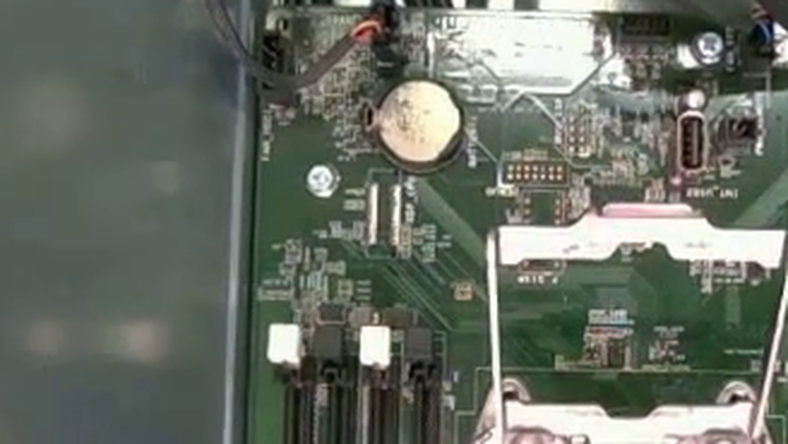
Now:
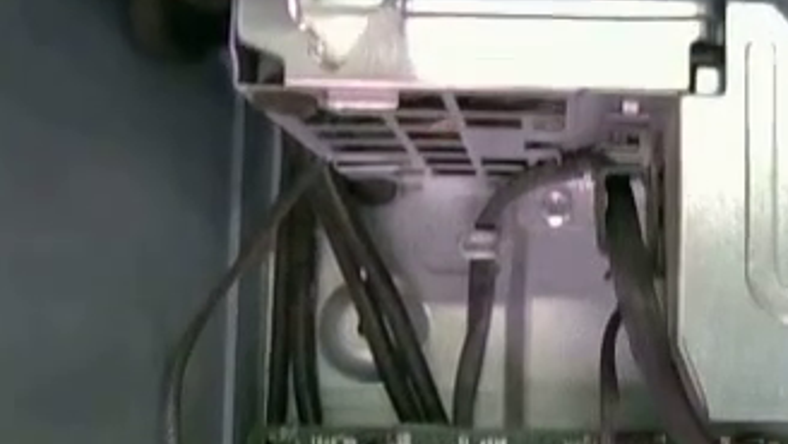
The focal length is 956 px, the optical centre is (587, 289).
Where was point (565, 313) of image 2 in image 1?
out of view
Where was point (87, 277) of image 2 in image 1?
out of view
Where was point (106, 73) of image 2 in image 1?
out of view
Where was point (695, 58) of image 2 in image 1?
out of view
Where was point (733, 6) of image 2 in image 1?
out of view
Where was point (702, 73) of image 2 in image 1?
out of view
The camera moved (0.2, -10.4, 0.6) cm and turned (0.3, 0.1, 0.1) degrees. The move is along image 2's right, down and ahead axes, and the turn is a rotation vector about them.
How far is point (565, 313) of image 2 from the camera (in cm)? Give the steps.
In image 1: out of view, so can't triangulate
Depth by eye ≈ 25.0 cm
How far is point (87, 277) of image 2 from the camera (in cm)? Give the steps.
In image 1: out of view, so can't triangulate
Depth by eye ≈ 16.0 cm
